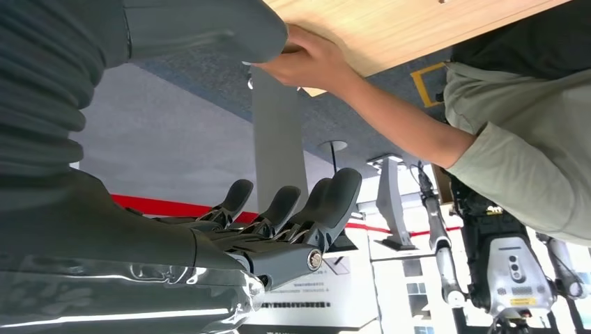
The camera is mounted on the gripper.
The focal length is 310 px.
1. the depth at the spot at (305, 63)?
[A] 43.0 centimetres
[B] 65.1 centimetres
A
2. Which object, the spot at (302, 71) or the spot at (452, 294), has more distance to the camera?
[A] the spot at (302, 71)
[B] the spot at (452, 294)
B
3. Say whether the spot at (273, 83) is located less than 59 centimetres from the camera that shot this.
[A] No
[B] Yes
A
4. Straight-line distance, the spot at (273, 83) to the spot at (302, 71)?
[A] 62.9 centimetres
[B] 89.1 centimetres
B
